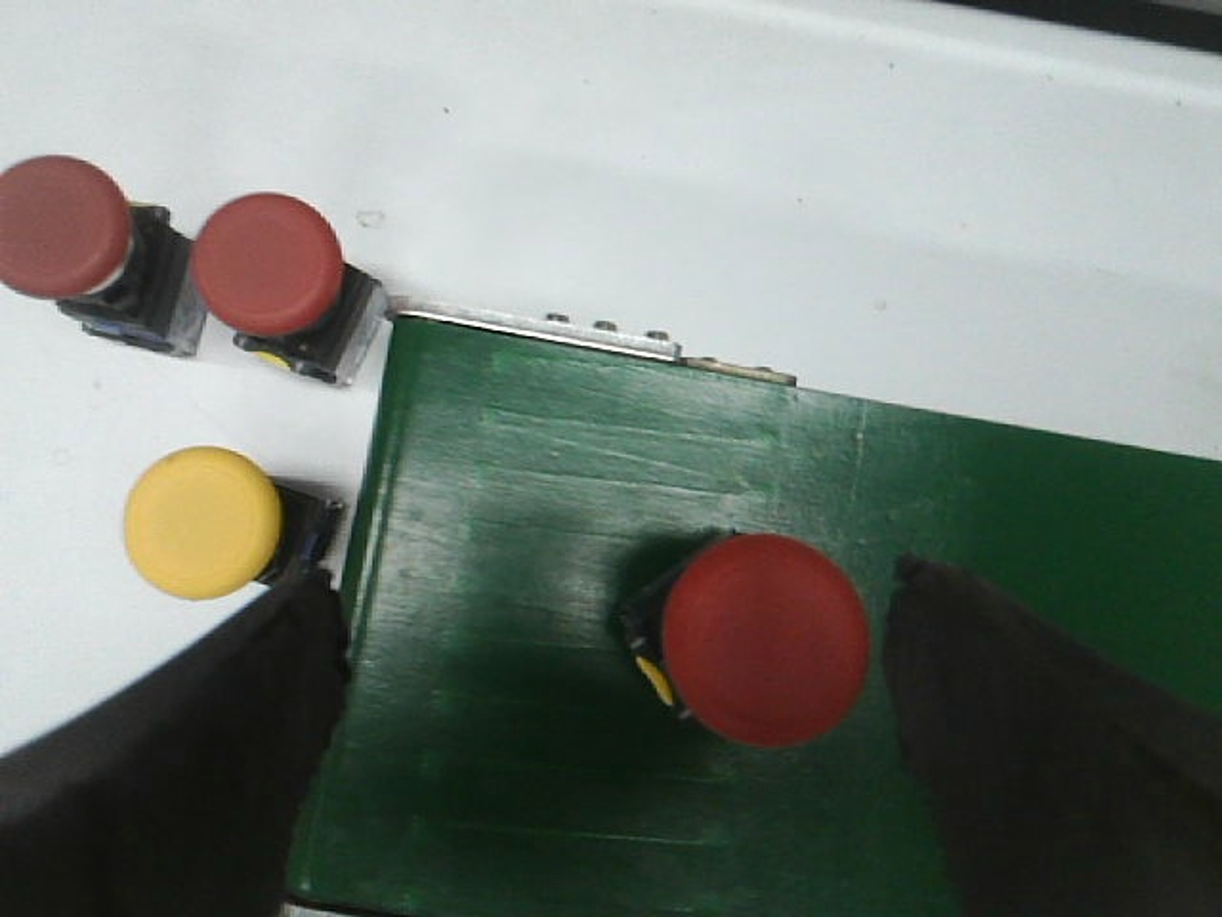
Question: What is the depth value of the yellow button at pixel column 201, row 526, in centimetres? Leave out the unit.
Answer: 23.6

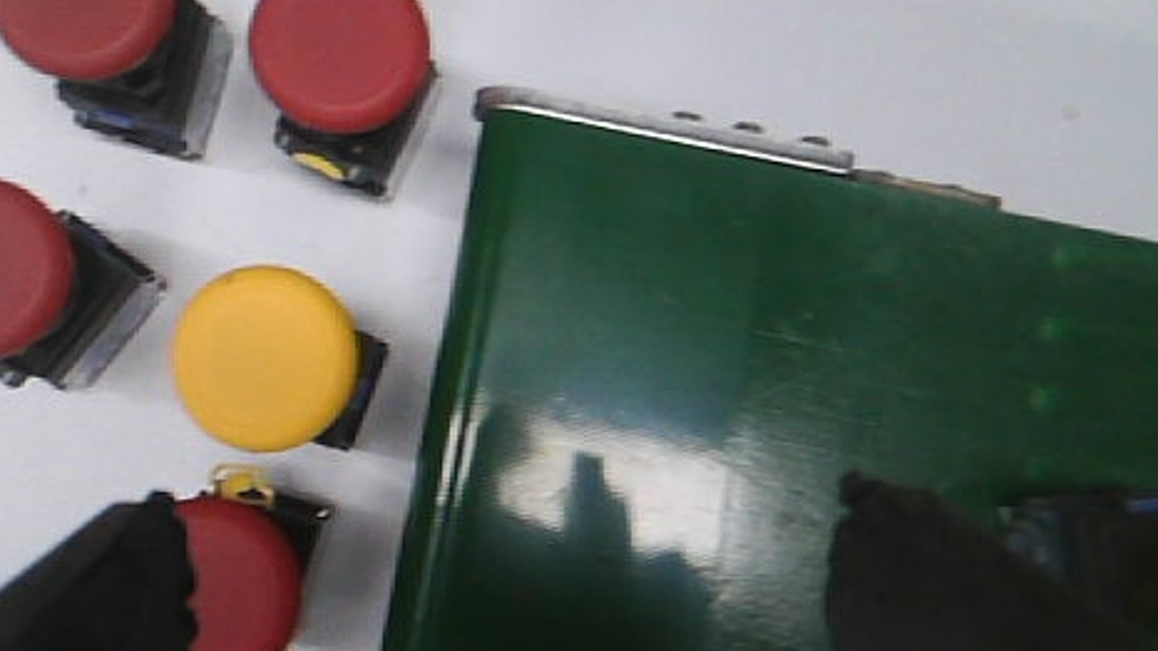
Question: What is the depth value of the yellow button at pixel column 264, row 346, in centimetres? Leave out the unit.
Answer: 24.7

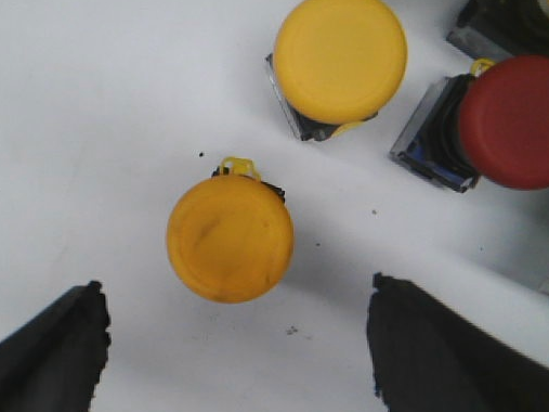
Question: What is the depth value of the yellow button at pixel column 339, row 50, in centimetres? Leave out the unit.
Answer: 15.2

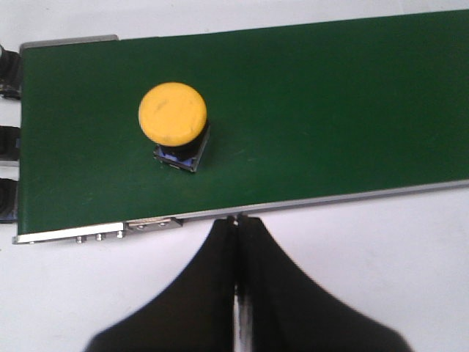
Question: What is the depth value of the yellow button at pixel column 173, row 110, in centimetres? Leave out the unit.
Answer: 21.7

